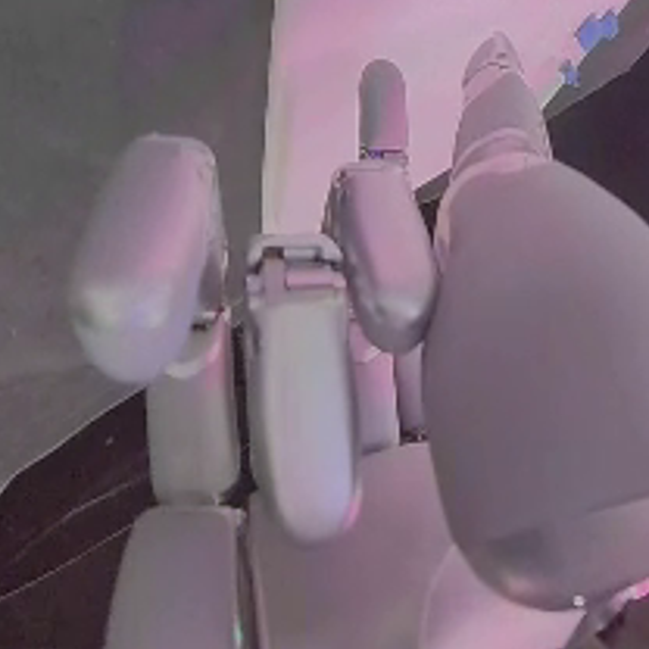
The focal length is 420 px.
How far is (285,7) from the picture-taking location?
0.419 feet

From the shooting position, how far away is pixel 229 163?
0.196m

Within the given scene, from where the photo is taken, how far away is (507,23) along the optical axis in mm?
207

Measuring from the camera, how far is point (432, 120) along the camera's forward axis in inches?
11.04

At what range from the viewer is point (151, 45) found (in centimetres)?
11.8

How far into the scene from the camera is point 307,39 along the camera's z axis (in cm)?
14.7

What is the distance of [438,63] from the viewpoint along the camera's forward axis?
214mm

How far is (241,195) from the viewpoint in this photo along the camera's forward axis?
0.229m
